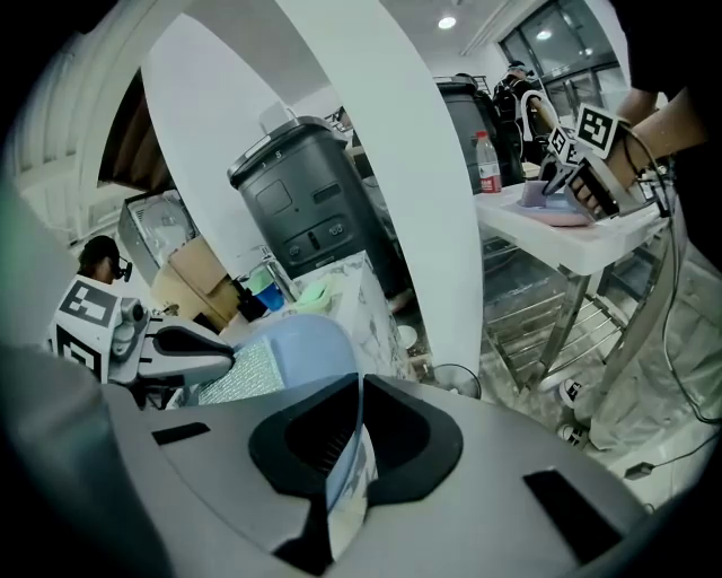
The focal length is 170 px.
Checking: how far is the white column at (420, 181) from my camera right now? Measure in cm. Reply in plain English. Seen from the camera, the white column at (420, 181) lies at a depth of 33.2 cm.
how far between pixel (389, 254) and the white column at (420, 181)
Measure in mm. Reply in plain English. The straight-line distance between pixel (389, 254) and the white column at (420, 181) is 493 mm.
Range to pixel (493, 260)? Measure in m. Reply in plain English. The distance between the lens and pixel (493, 260) is 0.819 m.
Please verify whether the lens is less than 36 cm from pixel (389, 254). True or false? False
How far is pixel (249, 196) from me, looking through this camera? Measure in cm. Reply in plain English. Pixel (249, 196) lies at roughly 64.6 cm from the camera.
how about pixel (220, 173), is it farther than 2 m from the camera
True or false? False
